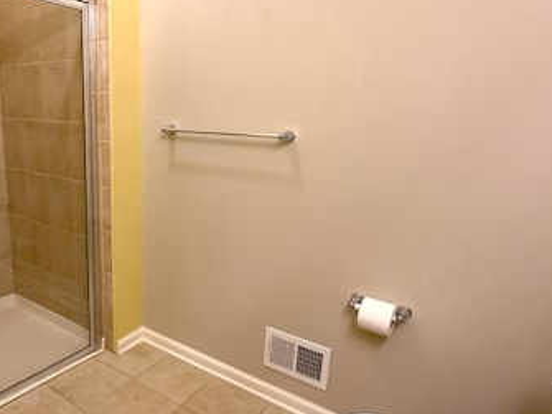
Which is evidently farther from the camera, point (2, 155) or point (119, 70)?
point (2, 155)

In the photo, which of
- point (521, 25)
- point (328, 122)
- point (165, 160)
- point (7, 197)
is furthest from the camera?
point (7, 197)

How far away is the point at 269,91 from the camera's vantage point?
1581 millimetres

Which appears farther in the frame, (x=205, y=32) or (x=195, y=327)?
(x=195, y=327)

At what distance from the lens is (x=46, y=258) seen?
2158 millimetres

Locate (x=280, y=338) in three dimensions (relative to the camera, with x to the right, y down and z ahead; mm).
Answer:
(2, 553, 1756)

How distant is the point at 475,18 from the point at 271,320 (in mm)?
1239

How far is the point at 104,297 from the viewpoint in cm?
192

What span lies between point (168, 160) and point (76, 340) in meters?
1.12

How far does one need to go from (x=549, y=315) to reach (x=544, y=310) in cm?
2

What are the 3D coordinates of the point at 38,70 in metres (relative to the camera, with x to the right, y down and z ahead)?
(-1.25, -0.72, 1.94)

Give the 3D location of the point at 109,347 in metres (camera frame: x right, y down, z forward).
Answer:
(-0.86, 0.73, 1.97)

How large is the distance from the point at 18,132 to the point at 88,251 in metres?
0.86

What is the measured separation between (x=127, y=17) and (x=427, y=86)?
4.06ft

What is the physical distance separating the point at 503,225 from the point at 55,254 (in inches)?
80.6

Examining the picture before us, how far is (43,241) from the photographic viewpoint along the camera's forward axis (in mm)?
2148

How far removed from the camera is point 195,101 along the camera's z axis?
1719mm

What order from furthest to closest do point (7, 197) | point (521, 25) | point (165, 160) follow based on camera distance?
1. point (7, 197)
2. point (165, 160)
3. point (521, 25)

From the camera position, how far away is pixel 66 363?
1827 mm

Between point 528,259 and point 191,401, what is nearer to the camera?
point 528,259

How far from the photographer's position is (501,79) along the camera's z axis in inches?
51.5

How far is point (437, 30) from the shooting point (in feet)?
4.43

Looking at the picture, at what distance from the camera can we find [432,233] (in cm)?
145
